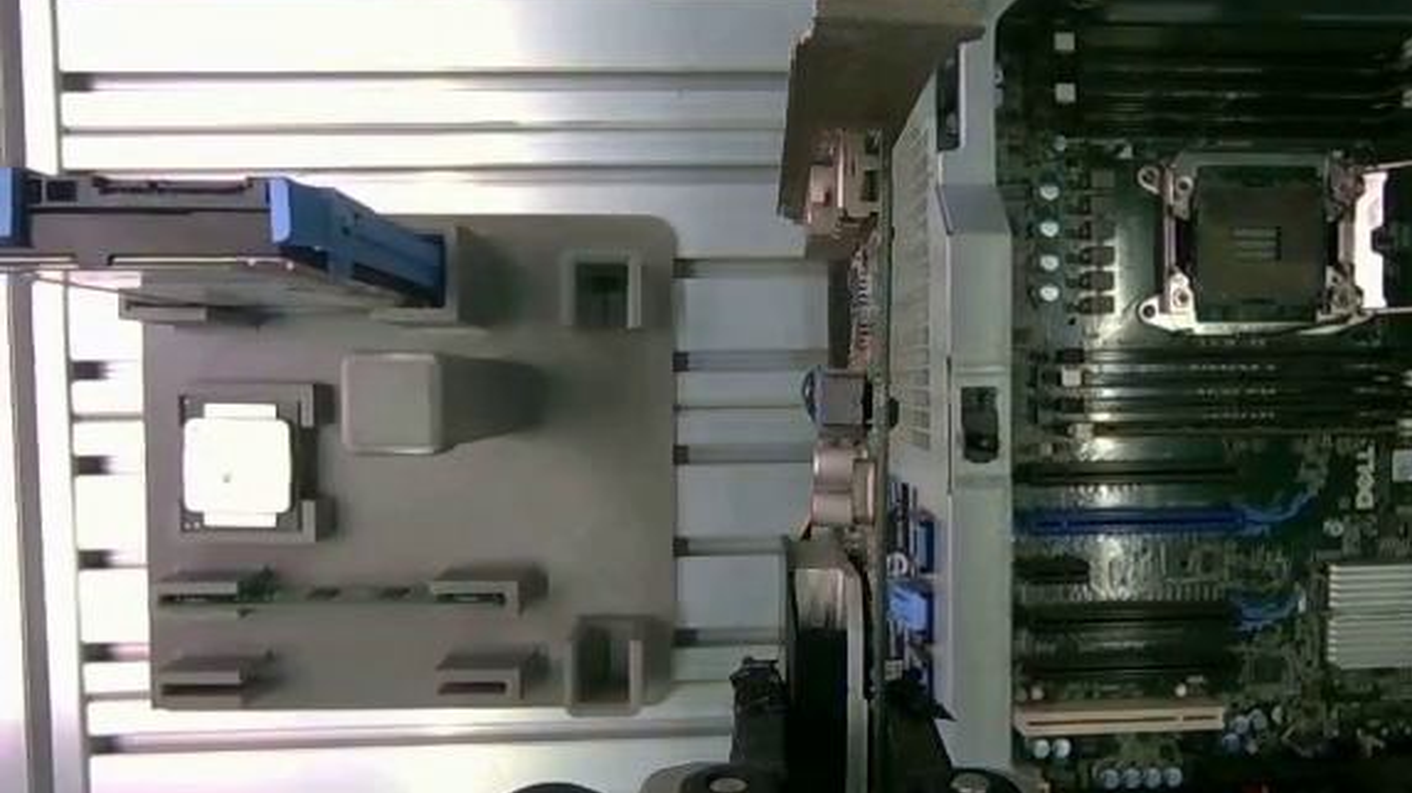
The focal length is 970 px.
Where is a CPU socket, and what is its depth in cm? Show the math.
Location: (1267, 245)
Edge pixels: (1159, 243), (1371, 243)
Span in the image = 1371 - 1159 = 212 px
Real span ≈ 8.8 cm
Depth = focal length × real span / span in the image = 970 × 8.8 / 212 = 40.3 cm
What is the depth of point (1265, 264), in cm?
40.4
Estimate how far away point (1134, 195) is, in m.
0.402
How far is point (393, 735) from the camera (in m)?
0.415
